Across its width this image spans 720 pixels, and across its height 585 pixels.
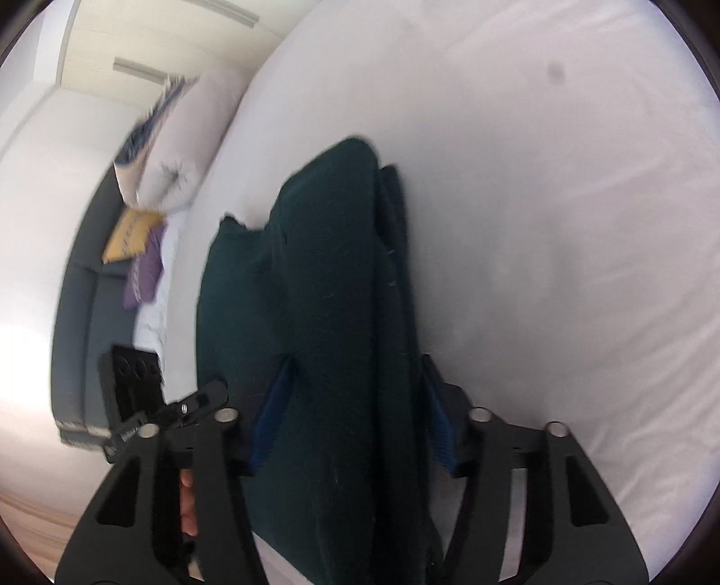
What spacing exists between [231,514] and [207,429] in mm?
31

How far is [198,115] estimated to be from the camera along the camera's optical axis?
2.681ft

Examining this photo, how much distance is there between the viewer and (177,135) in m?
0.768

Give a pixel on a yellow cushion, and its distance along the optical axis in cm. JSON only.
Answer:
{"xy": [131, 234], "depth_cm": 111.0}

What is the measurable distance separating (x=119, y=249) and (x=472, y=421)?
1.684 metres

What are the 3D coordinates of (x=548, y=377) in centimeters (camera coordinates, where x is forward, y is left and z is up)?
(8.8, -8.1, -3.4)

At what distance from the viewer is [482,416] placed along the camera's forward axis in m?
0.072

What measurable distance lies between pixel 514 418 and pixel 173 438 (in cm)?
12.7

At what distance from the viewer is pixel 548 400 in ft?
0.278

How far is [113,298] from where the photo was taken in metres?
1.205

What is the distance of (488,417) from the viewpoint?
72 mm

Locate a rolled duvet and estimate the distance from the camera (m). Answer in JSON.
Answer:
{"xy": [179, 149], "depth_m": 0.784}

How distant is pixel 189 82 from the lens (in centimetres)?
79.3

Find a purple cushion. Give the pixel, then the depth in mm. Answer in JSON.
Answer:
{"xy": [144, 274], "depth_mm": 1045}

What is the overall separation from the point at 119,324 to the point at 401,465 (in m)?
1.761

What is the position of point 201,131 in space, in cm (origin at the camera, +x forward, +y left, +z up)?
(83.2, 58.1, 63.3)

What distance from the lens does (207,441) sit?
6.1cm

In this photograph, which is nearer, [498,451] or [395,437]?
[498,451]

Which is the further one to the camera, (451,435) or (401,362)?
(401,362)
